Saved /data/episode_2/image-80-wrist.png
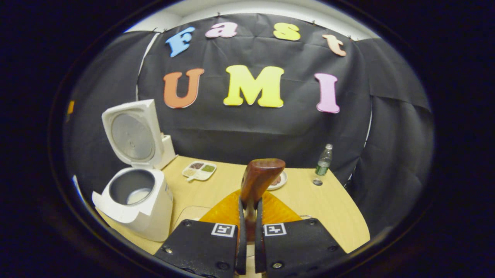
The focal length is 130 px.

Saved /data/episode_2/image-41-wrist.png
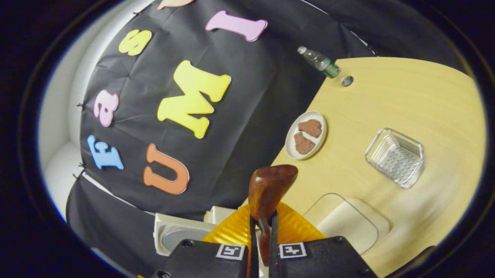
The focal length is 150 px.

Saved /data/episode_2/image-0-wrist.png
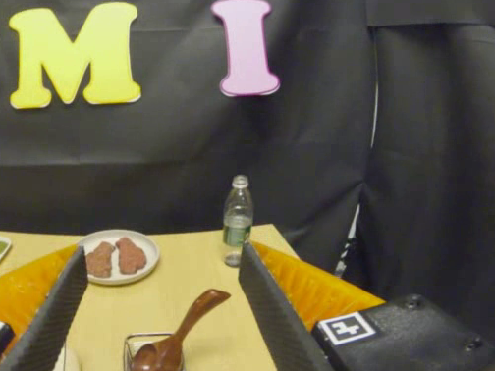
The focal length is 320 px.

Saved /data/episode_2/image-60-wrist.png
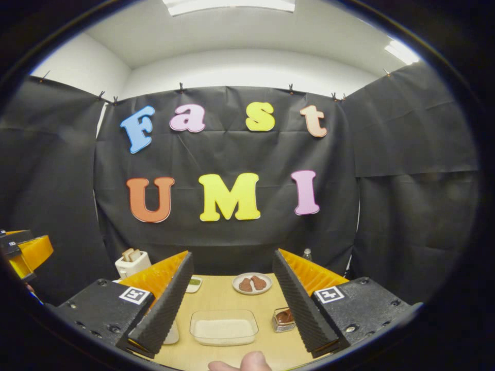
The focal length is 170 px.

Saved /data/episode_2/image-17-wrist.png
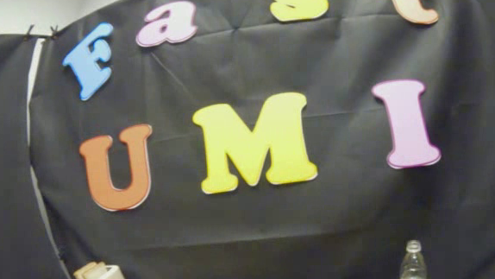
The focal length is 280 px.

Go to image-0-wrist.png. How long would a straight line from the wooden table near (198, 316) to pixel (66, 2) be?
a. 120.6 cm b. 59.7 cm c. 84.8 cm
c.
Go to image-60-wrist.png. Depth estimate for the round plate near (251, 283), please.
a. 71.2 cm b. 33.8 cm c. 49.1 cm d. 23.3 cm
a.
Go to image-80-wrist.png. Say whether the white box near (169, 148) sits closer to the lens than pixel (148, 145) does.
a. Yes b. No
b.
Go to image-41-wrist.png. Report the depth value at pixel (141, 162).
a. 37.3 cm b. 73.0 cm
b.
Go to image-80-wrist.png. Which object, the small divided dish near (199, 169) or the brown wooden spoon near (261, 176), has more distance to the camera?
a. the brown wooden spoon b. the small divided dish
b.
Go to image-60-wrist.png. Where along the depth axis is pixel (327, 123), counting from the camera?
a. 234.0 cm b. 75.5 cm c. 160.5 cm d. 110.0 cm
d.
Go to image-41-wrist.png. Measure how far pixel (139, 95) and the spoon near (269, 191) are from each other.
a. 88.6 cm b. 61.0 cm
a.
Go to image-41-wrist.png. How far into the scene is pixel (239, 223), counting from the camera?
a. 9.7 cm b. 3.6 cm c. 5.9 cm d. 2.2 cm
a.
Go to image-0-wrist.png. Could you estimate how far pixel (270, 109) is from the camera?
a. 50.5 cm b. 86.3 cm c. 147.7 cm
b.
